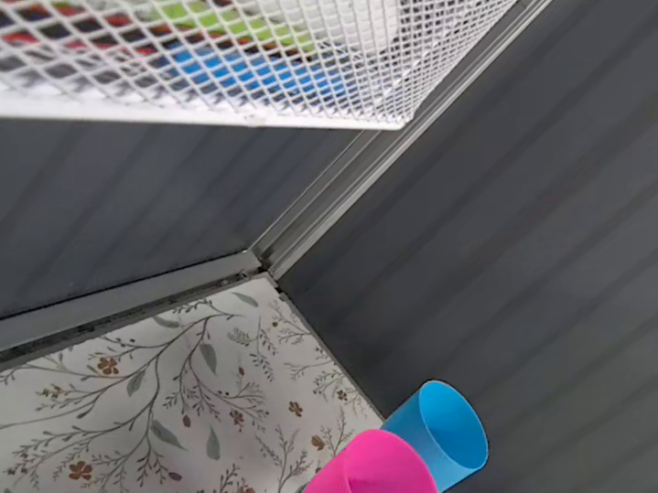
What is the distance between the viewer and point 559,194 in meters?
0.663

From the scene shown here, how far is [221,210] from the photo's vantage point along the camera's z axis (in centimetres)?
67.5

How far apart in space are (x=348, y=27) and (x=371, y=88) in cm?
2.1

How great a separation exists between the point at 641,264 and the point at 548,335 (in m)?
0.137

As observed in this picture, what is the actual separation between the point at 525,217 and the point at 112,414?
1.423 ft

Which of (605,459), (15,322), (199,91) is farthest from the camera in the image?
(605,459)

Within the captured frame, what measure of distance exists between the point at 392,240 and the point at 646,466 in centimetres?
40.7

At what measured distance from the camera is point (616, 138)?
2.049 ft

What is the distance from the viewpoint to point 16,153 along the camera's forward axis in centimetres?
42.3

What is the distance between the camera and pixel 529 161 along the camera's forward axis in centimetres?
67.7

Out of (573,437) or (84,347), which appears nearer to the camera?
(84,347)

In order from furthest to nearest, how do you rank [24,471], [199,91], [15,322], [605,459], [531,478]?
[531,478] > [605,459] > [15,322] > [24,471] > [199,91]

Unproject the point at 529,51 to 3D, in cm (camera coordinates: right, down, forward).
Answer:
(21.4, -19.8, 66.2)

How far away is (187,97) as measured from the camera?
17.9 centimetres

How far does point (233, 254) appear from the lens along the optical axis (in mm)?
803

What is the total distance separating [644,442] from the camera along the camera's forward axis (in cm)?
64.9

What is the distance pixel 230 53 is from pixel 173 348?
0.457 m

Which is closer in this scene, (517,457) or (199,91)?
(199,91)

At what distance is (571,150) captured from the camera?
0.652m

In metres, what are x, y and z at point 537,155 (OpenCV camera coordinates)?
(0.229, -0.098, 0.671)

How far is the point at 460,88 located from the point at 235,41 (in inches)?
20.88

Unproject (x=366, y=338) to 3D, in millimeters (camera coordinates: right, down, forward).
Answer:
(50, 111, 816)

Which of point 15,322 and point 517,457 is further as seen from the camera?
point 517,457
